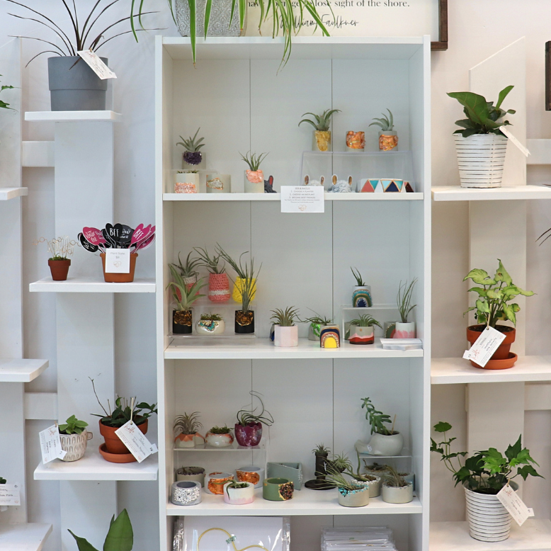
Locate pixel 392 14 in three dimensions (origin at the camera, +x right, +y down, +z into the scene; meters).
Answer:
(0.36, -0.80, 2.20)

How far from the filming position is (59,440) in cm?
216

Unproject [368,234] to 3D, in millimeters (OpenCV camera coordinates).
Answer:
(295, -132, 2283)

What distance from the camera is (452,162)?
228cm

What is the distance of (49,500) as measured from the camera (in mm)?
2386

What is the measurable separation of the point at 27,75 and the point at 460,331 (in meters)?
1.60

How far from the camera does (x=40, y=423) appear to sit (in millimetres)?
2373

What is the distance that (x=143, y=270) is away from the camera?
7.52 ft

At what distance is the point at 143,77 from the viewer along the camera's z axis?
7.41 feet

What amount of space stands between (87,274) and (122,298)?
0.14 meters

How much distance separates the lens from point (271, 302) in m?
2.30

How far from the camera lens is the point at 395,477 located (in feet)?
7.02

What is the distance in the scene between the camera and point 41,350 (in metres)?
2.35

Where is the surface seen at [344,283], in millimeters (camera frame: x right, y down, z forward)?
(219, 25, 2295)

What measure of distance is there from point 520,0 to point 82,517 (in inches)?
84.4

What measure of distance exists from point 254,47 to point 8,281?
1065 millimetres

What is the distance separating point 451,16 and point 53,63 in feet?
3.99

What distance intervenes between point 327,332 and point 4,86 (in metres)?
1.25
